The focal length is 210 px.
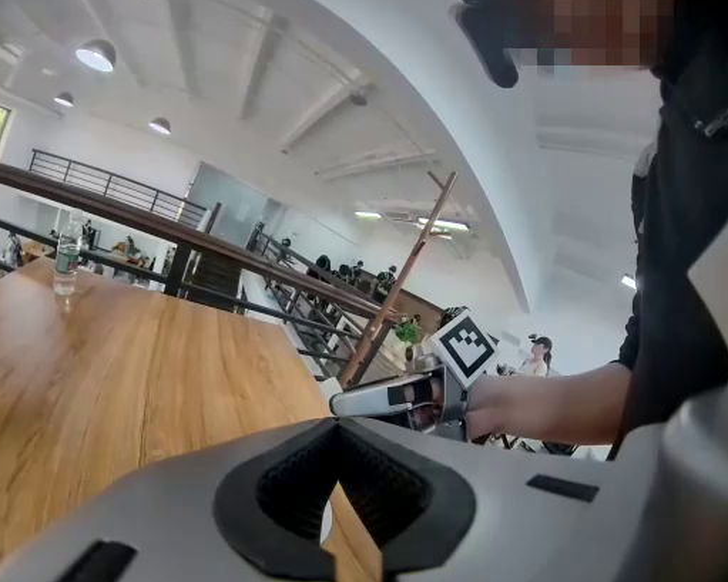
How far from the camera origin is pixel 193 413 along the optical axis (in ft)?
0.907

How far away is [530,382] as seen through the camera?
218 mm

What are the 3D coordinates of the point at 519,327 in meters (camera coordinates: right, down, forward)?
(2.696, 0.580, 3.338)

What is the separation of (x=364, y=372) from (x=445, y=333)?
120.3 centimetres

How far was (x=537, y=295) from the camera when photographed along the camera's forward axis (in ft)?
9.990

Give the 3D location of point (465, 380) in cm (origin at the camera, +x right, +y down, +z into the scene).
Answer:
(10.6, 9.0, 20.3)

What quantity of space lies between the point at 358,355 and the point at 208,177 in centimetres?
560.9

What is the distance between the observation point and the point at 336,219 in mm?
5854

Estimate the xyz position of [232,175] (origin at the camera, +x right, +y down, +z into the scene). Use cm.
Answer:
(-293.1, -275.7, 419.6)

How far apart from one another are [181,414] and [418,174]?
4314mm

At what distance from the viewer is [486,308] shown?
3.879 m

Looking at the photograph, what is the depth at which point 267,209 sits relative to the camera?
5.066 m

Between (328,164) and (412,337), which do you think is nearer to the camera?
(412,337)

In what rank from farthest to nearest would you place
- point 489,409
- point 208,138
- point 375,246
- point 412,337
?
point 375,246
point 208,138
point 412,337
point 489,409

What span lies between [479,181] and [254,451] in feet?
5.568

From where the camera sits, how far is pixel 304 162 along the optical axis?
16.156ft

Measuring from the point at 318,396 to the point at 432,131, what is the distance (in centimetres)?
142.4

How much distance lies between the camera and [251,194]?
4.742 meters

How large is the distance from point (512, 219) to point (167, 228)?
237.1 cm

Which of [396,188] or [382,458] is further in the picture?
[396,188]

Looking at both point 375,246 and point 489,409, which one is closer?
point 489,409

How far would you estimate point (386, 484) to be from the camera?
64 millimetres

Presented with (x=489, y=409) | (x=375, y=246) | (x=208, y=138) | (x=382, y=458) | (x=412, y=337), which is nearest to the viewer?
(x=382, y=458)
